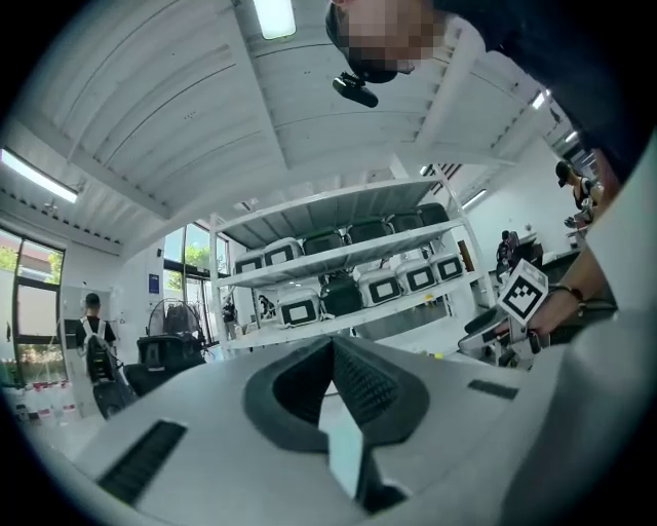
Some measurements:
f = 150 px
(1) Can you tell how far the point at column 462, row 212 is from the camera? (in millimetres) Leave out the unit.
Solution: 994
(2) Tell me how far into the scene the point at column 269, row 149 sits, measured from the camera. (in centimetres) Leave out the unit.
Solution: 149.7
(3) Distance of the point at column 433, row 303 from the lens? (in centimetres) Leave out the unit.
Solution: 321.9
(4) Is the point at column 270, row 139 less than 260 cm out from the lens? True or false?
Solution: true
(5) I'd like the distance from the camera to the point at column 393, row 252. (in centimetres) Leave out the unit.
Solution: 142.5
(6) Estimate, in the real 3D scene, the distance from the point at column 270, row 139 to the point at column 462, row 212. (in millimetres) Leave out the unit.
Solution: 1816
